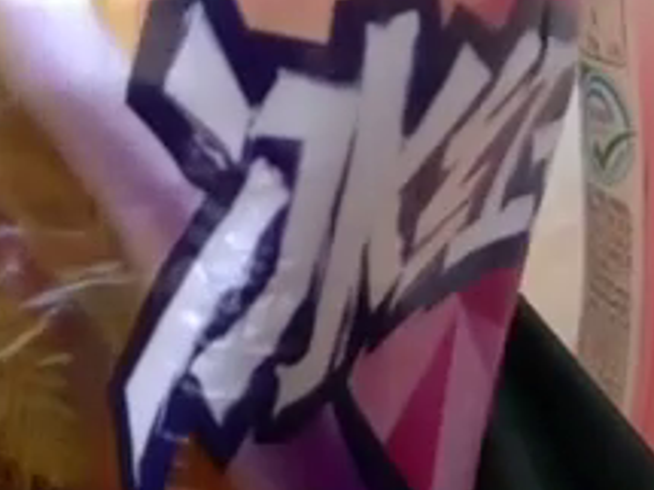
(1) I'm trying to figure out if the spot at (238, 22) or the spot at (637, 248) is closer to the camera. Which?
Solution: the spot at (238, 22)
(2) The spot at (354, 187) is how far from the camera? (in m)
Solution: ~0.069 m
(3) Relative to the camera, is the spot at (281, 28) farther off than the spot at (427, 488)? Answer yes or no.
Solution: no
